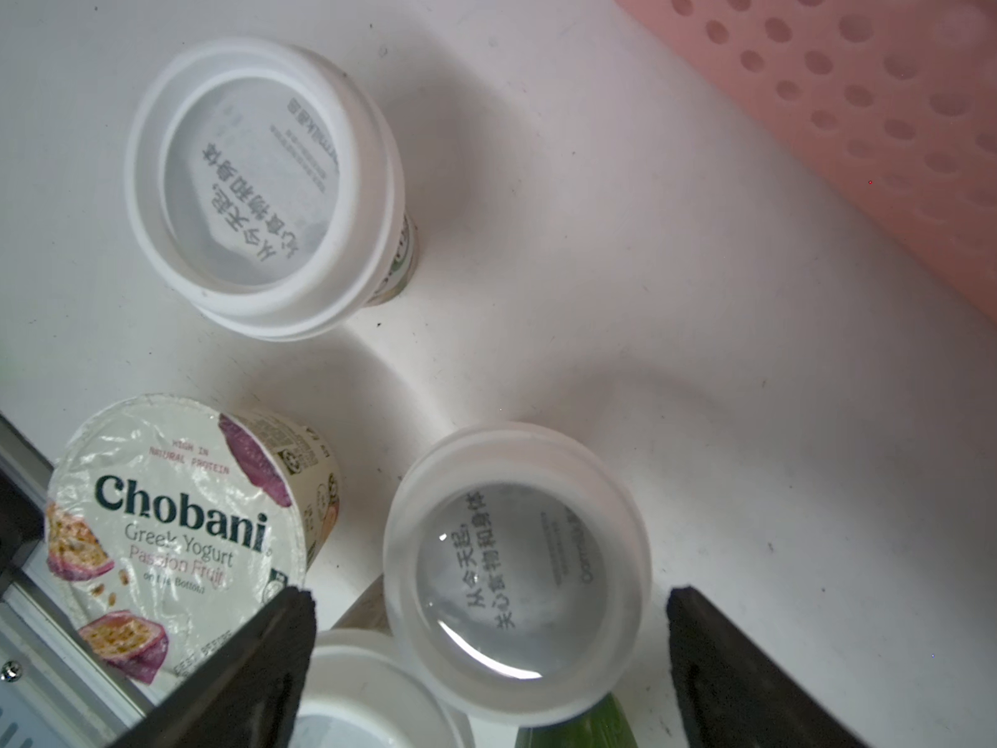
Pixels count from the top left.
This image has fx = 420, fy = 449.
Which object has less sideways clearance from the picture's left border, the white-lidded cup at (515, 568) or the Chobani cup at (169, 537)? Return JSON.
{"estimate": "the Chobani cup"}
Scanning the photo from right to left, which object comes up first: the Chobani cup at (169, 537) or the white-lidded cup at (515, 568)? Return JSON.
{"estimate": "the white-lidded cup"}
